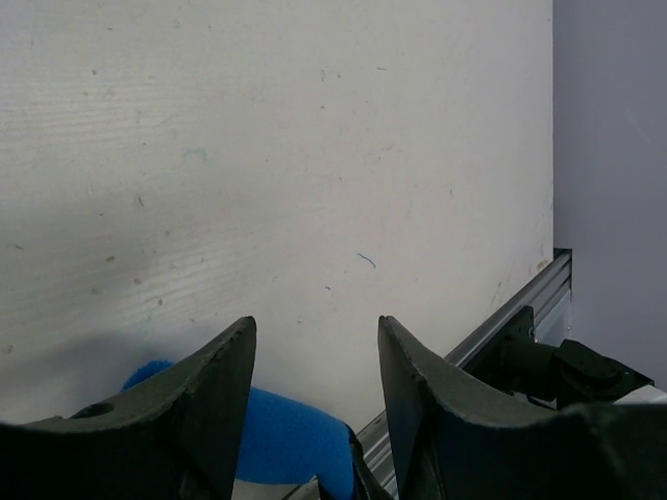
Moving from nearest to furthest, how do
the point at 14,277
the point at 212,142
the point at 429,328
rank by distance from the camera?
the point at 14,277
the point at 212,142
the point at 429,328

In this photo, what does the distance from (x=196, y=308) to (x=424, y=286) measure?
0.727 ft

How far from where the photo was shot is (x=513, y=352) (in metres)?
0.475

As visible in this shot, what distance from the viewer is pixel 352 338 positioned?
0.307 meters

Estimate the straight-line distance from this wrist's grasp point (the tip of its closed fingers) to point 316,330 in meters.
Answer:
0.134

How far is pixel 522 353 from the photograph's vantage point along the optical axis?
1.534 feet

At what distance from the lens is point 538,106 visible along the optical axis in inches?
21.14

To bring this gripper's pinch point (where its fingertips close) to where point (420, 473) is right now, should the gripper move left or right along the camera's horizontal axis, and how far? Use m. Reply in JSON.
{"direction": "right", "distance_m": 0.024}

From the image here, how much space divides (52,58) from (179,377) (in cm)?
14.9

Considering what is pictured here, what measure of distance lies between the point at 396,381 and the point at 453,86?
0.346 metres

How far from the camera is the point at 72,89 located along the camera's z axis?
166mm

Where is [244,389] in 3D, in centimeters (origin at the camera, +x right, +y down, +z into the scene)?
(-2.9, 4.1, 12.3)

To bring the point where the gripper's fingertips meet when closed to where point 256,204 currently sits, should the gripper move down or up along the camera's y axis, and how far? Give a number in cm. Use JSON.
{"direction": "up", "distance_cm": 5.3}

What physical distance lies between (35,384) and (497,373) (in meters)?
0.451

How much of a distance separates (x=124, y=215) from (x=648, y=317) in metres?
0.747

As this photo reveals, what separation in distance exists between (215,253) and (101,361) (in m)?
0.074

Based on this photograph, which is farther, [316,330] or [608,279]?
[608,279]

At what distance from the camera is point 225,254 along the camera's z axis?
22.3cm

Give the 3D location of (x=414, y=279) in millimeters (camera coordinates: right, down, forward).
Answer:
(66, 23, 361)

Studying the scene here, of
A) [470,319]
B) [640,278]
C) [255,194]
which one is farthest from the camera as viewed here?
[640,278]

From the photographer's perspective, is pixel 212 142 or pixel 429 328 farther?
pixel 429 328

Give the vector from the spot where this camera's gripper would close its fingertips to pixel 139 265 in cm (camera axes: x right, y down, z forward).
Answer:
(-8.7, -1.9, 4.3)

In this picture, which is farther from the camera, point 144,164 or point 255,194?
point 255,194

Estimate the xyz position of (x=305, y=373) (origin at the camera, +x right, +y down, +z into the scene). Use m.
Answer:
(-0.023, 0.081, 0.275)

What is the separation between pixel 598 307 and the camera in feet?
2.229

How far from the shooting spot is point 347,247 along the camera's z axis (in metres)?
0.294

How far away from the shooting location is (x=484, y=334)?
0.465 metres
